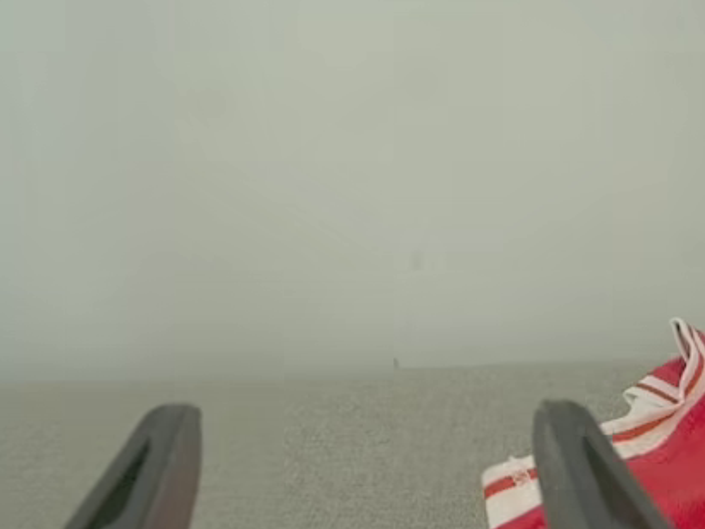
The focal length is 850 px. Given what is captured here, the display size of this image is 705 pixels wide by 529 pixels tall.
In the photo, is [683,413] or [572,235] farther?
[572,235]

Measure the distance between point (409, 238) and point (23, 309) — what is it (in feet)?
1.05

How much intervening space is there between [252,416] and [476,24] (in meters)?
0.25

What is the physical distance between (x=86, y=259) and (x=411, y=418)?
0.33 metres

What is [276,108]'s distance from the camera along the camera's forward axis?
538mm

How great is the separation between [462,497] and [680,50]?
0.28 m

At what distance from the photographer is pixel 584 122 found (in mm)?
494

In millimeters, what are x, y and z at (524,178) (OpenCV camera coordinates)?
(105, -52, 519)

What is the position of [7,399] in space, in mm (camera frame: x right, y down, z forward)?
(-201, 79, 491)

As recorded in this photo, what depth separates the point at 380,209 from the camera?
553 mm

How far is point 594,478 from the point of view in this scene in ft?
0.29

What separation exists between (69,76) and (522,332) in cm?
34.3

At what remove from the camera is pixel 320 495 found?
13.79 inches

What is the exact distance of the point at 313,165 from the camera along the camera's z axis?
550 mm

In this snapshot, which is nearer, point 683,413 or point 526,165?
point 683,413

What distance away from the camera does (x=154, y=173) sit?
1.907 ft

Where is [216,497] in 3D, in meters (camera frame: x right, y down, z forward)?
(-0.060, 0.102, 0.364)

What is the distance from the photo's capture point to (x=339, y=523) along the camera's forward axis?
33.2 cm

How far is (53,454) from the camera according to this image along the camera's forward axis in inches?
16.63

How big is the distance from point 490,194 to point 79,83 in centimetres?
27.4
